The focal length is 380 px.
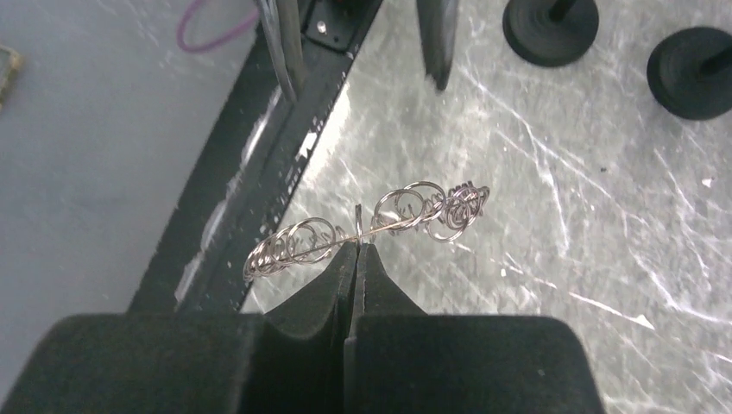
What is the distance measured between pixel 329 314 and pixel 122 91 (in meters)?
0.503

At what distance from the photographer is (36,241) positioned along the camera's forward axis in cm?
43.6

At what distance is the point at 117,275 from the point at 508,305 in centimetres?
44.8

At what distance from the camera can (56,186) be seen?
0.442m

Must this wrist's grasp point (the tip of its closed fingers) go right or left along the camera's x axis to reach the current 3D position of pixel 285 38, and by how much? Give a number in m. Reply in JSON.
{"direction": "left", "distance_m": 0.018}

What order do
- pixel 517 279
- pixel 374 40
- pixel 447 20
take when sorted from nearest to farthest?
pixel 447 20 < pixel 517 279 < pixel 374 40

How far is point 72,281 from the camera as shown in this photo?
0.429 metres

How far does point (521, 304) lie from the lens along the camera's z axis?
0.419 m

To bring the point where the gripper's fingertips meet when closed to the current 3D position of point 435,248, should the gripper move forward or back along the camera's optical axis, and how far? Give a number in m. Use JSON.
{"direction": "forward", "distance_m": 0.278}

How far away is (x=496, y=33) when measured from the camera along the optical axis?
0.452m

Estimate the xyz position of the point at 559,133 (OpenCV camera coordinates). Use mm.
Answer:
(220, -85, 438)

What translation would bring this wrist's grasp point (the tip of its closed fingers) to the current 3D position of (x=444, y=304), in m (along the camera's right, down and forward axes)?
(0.086, 0.093, 0.272)

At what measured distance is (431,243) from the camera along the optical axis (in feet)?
1.404

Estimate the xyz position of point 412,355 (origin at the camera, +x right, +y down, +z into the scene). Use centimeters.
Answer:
(0.3, 1.2, 3.1)

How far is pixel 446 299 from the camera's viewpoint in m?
0.421

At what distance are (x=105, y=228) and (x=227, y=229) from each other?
14.5cm

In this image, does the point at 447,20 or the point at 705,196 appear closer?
the point at 447,20

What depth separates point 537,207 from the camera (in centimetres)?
43.0

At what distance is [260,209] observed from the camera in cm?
43.4

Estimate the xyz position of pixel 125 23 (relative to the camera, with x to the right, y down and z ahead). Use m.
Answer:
(-0.307, -0.225, 0.460)

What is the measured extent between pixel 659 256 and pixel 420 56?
0.360 metres

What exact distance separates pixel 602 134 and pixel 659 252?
149 mm

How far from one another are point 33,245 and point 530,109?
1.991ft

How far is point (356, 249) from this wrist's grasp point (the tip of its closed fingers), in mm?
16

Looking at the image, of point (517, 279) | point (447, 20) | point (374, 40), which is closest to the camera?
point (447, 20)

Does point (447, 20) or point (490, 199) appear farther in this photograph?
point (490, 199)
